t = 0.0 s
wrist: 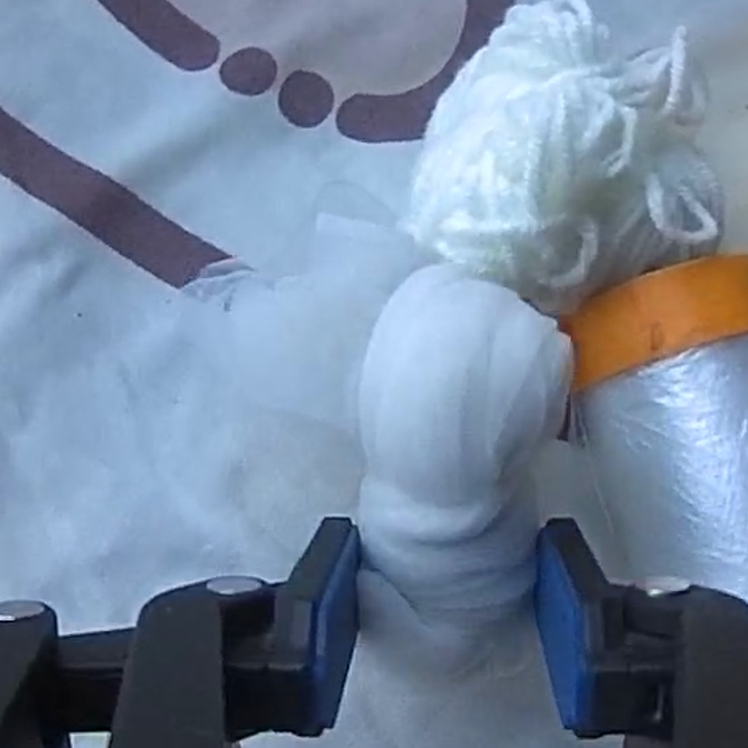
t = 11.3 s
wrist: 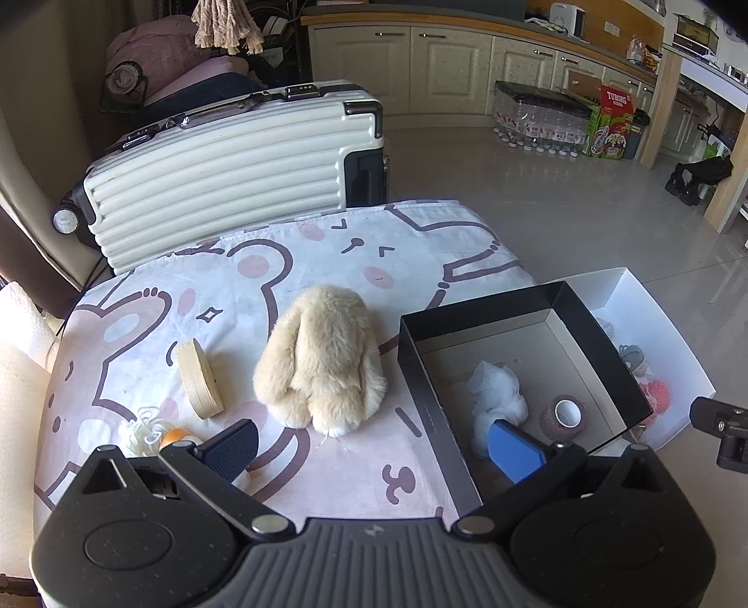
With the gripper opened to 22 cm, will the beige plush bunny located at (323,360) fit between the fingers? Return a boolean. true
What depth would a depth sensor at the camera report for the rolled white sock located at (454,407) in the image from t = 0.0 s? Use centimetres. Around 13.5 cm.
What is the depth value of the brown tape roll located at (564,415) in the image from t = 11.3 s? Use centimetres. Depth: 31.0 cm.
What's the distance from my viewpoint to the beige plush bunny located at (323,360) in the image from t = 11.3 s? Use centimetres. Its depth is about 29.6 cm.
